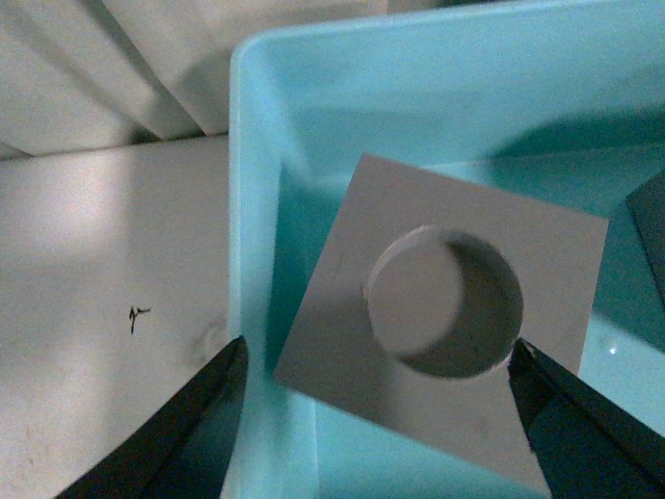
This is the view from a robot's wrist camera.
The depth at the spot at x=298, y=382 is 13 cm.
Between the spot at x=629, y=183 and the spot at x=546, y=45, the one lying at greater depth is the spot at x=629, y=183.
Comparing the spot at x=396, y=168 and the spot at x=578, y=431, the smaller distance from the camera belongs to the spot at x=578, y=431.
